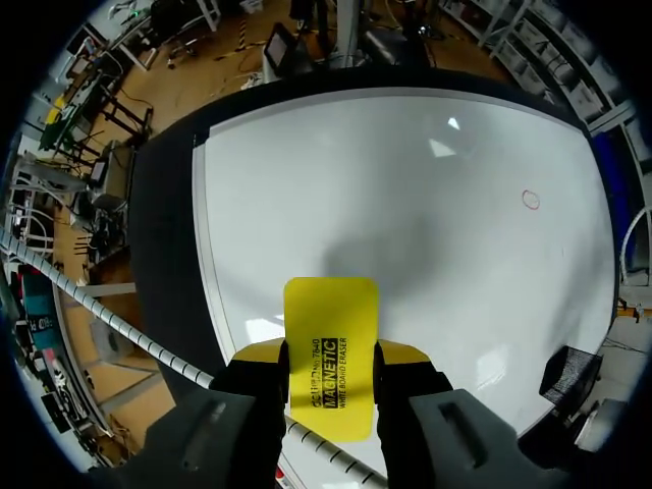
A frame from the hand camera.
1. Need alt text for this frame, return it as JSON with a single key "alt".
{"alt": "Wrist camera view of a gripper holding a yellow magnetic eraser over a whiteboard in a workshop"}
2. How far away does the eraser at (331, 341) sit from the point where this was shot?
About 9.3 cm
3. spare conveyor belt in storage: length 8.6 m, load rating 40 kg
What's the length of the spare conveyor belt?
The spare conveyor belt is 8.6 m long.
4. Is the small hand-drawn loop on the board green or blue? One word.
Red
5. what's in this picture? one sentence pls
A fisheye view of a gripper holding a yellow whiteboard eraser above a large white board, with a cluttered lab or workshop around it.
